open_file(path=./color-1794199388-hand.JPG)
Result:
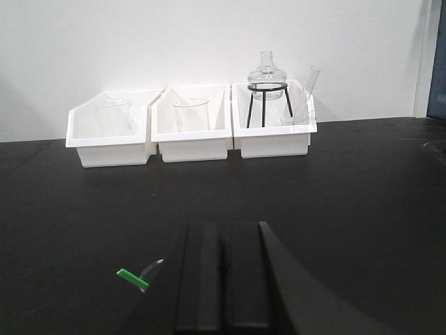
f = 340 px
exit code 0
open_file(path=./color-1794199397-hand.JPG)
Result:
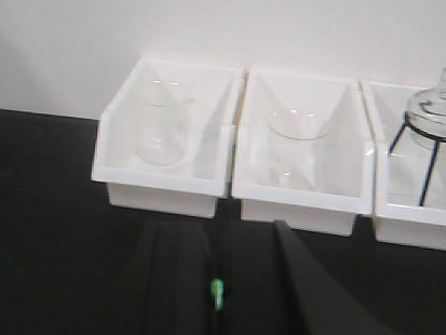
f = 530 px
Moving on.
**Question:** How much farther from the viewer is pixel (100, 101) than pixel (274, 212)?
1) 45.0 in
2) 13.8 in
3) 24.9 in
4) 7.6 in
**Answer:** 4

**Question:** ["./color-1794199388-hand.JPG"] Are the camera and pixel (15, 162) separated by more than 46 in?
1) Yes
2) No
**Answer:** 2

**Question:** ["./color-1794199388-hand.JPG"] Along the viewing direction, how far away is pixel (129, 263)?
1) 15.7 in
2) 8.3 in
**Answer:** 1

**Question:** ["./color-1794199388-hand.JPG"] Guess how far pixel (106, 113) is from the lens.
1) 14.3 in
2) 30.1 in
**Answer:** 2

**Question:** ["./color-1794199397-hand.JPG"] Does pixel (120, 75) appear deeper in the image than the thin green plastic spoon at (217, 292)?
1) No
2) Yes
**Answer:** 2

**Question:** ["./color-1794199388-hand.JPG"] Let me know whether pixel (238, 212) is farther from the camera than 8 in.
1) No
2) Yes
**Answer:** 2

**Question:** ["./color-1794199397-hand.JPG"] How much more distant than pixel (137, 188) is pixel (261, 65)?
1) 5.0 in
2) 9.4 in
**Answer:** 1

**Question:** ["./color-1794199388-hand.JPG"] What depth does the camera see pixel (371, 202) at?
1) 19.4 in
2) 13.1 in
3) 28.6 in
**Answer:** 1

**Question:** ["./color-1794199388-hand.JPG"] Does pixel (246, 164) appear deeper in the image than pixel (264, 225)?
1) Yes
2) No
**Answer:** 1

